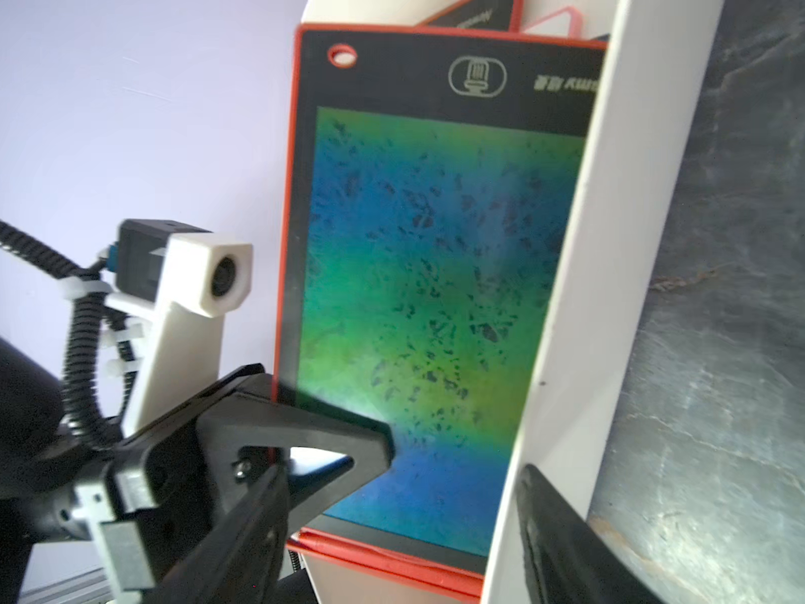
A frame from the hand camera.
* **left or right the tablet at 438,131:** right
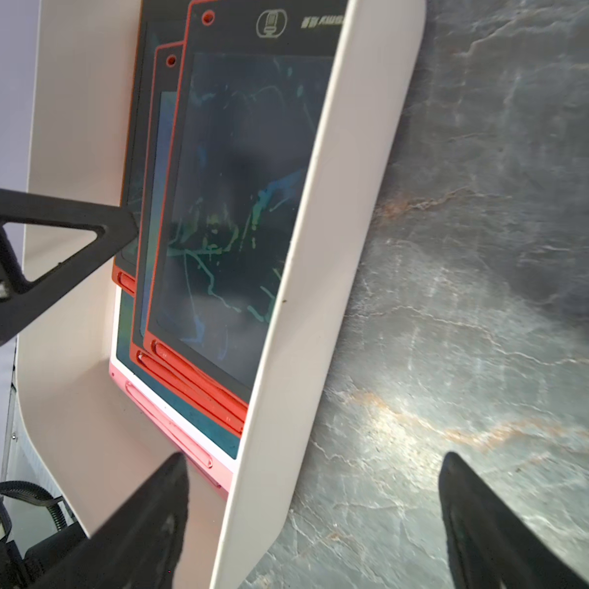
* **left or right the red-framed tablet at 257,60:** left
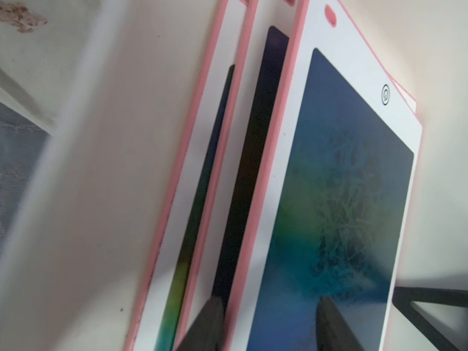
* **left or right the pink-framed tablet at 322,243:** right
